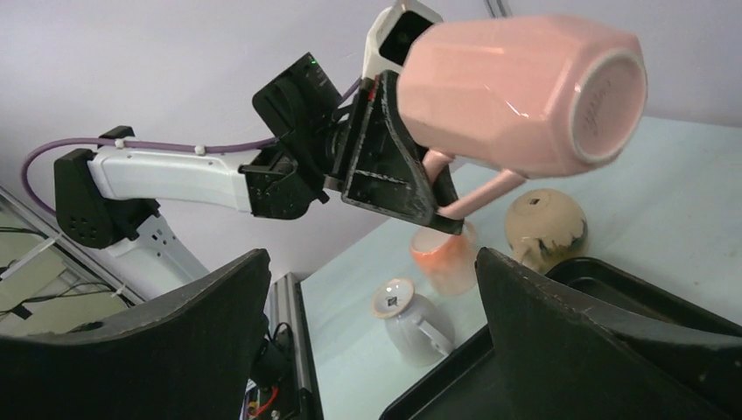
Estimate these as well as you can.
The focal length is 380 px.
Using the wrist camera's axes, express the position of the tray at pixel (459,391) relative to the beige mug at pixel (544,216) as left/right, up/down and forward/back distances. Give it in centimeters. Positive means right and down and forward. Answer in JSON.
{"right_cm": -11.0, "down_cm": 20.6, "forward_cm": -2.3}
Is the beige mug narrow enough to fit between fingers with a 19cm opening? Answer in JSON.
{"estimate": true}
